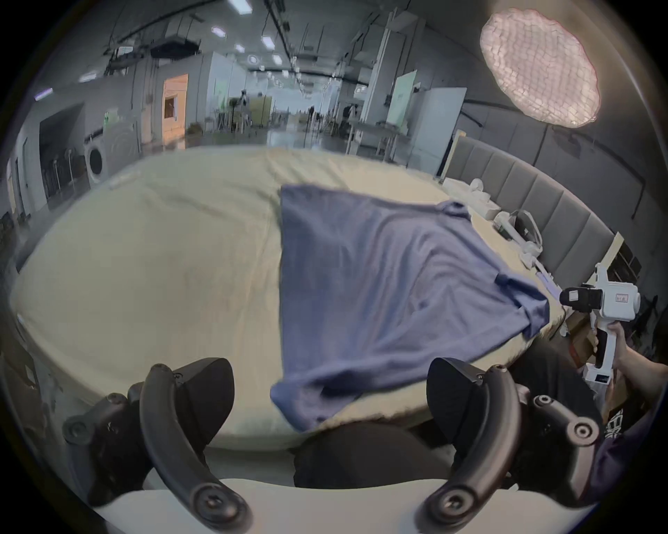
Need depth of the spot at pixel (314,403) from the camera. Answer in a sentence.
From the lens, the spot at pixel (314,403) is about 13.5 cm away.

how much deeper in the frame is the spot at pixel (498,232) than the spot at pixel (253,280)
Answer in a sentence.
Measured from the camera, the spot at pixel (498,232) sits behind the spot at pixel (253,280) by 41.1 cm.

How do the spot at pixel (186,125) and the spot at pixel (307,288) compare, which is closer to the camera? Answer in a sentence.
Depth-wise, of the spot at pixel (186,125) and the spot at pixel (307,288), the nearer is the spot at pixel (307,288).

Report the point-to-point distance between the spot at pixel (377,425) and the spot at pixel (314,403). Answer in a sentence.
The direct distance between the spot at pixel (377,425) and the spot at pixel (314,403) works out to 5.8 cm.

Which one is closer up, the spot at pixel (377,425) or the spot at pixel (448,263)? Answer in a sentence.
Between the spot at pixel (377,425) and the spot at pixel (448,263), the one that comes first in depth is the spot at pixel (377,425).

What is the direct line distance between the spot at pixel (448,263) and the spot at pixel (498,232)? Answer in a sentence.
The direct distance between the spot at pixel (448,263) and the spot at pixel (498,232) works out to 56.8 cm.

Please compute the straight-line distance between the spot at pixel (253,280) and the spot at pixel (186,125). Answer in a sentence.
The distance of the spot at pixel (253,280) from the spot at pixel (186,125) is about 730.0 cm.

